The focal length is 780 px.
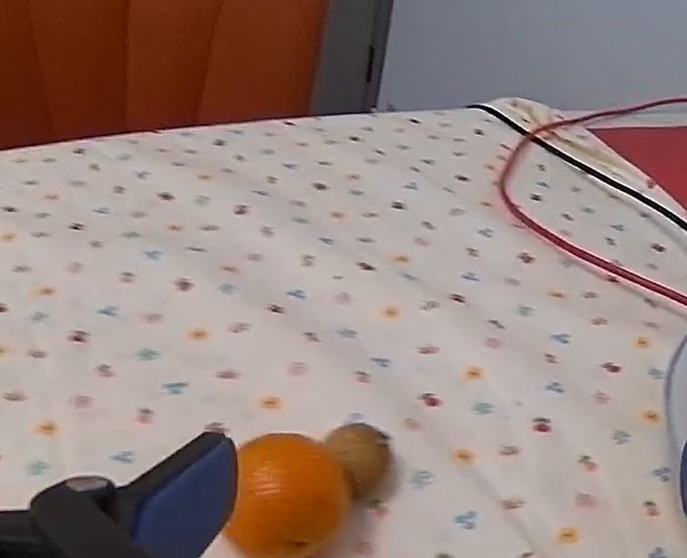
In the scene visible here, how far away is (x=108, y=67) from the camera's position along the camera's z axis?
92.0 cm

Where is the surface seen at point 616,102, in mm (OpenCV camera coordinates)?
(450, -295, 1217)

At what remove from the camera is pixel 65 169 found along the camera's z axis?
0.44 metres

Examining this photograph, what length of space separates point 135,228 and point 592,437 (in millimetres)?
249

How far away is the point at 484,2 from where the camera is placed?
1.55 metres

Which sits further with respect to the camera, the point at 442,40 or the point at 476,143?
the point at 442,40

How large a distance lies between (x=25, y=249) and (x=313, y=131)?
8.50 inches

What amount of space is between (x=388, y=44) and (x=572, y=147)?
5.201ft

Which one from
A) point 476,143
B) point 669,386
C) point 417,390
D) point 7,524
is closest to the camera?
point 7,524

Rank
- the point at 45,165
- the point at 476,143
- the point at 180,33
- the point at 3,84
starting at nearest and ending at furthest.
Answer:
the point at 45,165 < the point at 476,143 < the point at 3,84 < the point at 180,33

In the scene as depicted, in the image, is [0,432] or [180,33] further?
[180,33]

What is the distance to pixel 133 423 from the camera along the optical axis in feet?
0.95

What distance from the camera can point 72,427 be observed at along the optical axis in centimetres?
28.5

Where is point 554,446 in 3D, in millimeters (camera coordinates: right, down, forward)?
(83, 67, 296)

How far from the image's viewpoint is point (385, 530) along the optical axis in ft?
0.86

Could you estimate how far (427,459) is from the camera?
0.28 meters

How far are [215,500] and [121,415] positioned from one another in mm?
172

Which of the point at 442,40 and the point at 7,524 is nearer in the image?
the point at 7,524

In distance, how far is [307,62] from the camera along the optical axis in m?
0.88

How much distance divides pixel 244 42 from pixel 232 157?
0.47 meters

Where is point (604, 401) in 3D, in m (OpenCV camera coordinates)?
(0.111, 0.053, 0.318)

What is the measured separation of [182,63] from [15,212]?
22.61 inches

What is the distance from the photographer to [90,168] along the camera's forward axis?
1.462 feet
